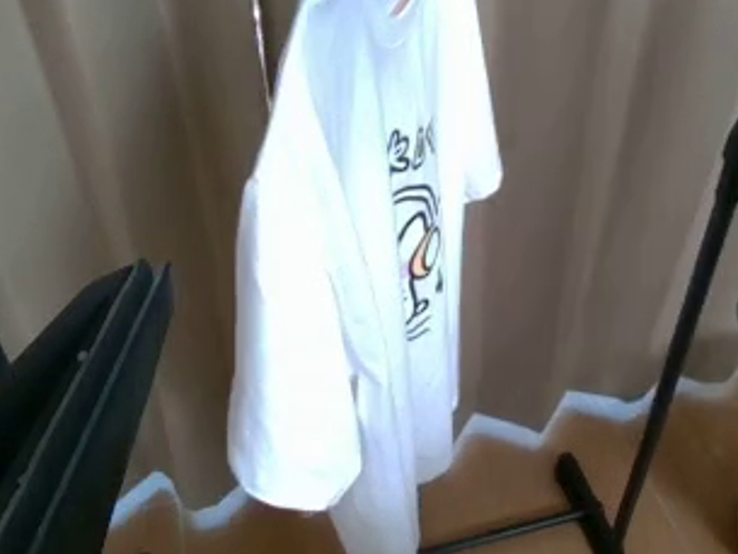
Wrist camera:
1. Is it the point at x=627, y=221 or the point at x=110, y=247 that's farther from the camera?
The point at x=627, y=221
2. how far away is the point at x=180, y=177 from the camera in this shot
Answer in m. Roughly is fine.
~0.99 meters
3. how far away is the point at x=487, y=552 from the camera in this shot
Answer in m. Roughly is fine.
~1.29 meters
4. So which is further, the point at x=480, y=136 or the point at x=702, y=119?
The point at x=702, y=119
